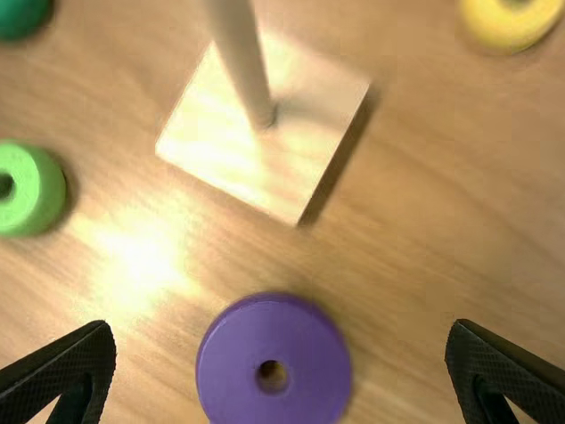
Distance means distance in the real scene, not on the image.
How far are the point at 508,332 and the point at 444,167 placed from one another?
0.092 metres

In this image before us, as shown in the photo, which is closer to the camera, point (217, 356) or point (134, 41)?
point (217, 356)

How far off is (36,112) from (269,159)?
150mm

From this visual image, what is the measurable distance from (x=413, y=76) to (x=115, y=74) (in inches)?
6.81

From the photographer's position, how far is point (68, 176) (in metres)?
0.200

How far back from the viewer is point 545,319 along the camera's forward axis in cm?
17.8

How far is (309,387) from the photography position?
0.540 feet

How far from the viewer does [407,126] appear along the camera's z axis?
19.0 centimetres

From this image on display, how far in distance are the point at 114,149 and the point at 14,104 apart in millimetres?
71

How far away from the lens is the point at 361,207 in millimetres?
188

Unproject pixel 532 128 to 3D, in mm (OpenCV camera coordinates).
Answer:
(135, -45, 186)

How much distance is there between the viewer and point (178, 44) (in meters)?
0.203

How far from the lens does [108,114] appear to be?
20.2cm

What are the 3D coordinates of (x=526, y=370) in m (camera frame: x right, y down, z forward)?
(0.046, 0.030, 0.065)

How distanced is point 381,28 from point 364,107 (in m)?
0.048

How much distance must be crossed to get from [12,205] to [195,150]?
4.03 inches

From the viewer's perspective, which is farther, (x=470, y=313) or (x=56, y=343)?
(x=470, y=313)

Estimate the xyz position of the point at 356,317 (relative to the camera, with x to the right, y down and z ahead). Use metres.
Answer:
(0.039, 0.056, 0.183)

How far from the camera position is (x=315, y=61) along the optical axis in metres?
0.177

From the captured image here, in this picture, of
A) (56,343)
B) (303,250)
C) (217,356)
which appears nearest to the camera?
(56,343)

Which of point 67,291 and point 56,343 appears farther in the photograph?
point 67,291

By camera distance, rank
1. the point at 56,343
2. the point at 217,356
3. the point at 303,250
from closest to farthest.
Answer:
the point at 56,343
the point at 217,356
the point at 303,250

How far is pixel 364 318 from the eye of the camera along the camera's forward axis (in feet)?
0.601
